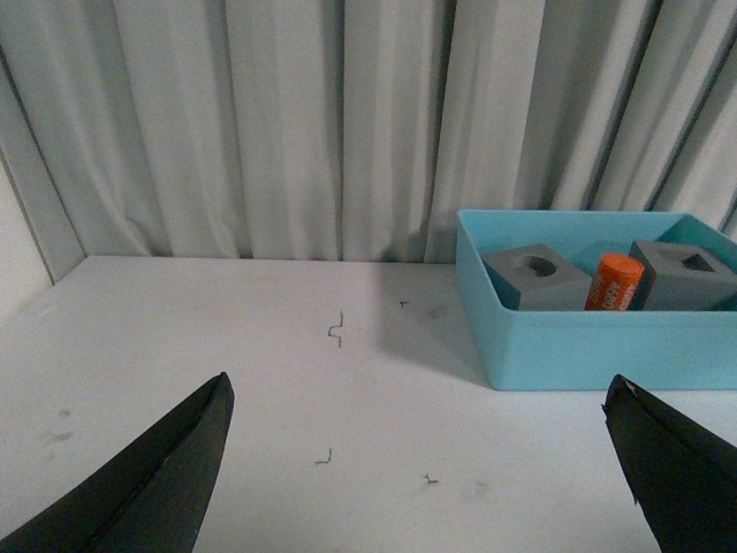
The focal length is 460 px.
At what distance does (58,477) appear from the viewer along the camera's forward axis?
0.377 meters

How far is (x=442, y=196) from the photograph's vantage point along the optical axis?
2.017 ft

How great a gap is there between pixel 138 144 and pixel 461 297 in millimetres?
468

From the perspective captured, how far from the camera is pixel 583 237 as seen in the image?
2.047ft

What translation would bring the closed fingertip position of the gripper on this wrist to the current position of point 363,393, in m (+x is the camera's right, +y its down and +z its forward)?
(-0.014, 0.090, 0.363)

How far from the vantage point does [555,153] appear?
1.983ft

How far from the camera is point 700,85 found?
542 millimetres

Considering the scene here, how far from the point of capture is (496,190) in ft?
2.020

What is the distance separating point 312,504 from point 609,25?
574 millimetres

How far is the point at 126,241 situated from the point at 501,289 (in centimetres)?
53.8

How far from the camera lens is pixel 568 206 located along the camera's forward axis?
631 mm

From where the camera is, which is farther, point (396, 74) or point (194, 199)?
point (194, 199)

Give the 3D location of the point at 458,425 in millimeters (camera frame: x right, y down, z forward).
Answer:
(85, 133, 430)

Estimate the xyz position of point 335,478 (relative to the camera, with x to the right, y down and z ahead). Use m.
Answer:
(-0.027, 0.162, 0.380)

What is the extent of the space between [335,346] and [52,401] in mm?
288

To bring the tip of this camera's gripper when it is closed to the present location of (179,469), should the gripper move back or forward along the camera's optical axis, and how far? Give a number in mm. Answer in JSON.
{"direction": "back", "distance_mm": 25}

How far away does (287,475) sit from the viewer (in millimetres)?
383

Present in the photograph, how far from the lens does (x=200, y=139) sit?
0.577 meters

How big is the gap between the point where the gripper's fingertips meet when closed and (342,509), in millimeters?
300

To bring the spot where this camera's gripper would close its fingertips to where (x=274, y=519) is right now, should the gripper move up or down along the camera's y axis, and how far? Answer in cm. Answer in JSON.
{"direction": "down", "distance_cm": 15.9}

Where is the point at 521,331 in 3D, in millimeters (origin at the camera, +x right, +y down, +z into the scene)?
(139, 43, 418)

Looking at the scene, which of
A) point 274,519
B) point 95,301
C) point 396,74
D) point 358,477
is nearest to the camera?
point 274,519

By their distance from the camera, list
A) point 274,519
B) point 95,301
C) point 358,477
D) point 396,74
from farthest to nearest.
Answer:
point 95,301
point 396,74
point 358,477
point 274,519

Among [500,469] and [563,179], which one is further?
[563,179]

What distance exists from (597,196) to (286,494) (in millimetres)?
546

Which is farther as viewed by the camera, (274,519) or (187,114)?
(187,114)

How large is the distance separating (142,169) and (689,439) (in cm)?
67.2
